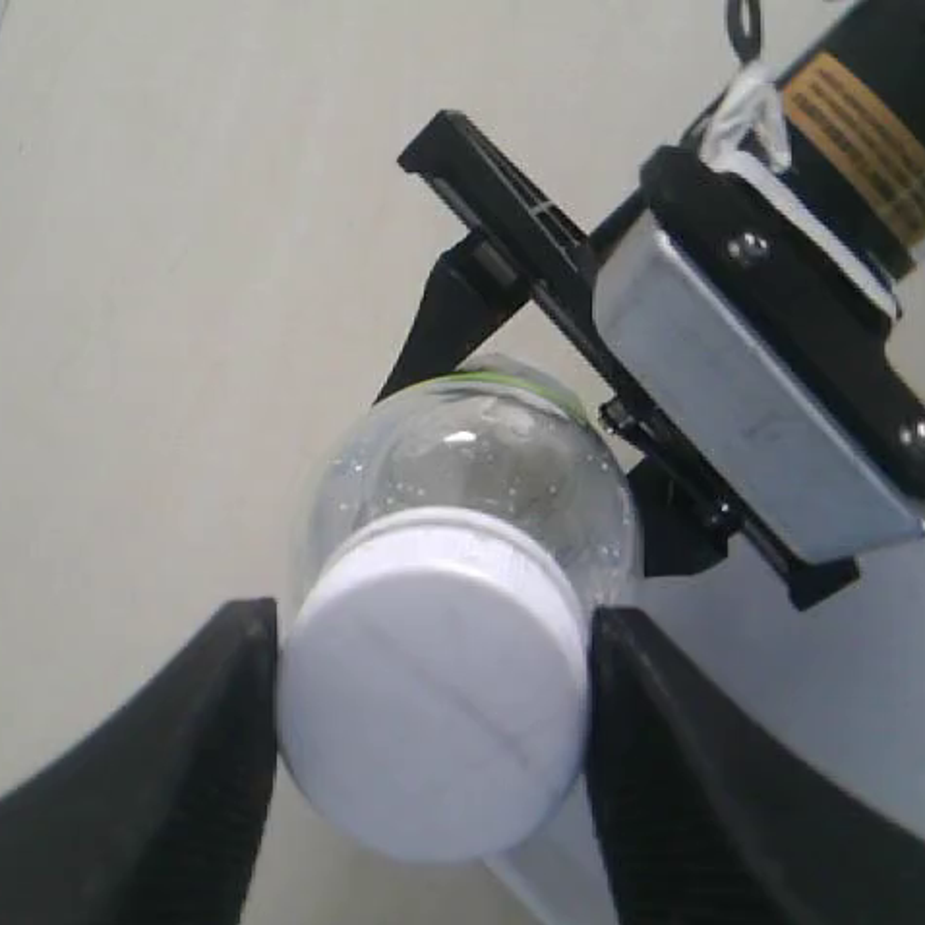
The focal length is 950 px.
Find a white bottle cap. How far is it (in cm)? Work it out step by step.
Position in the image: (446, 600)
Endpoints: (433, 507), (433, 860)
Apparent size = 860 - 507 = 353 px
Actual size ≈ 3.9 cm
Distance = focal length × actual size / apparent size = 950 × 3.9 / 353 = 10.5 cm
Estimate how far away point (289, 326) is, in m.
0.38
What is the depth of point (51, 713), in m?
0.38
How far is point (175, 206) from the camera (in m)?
0.41
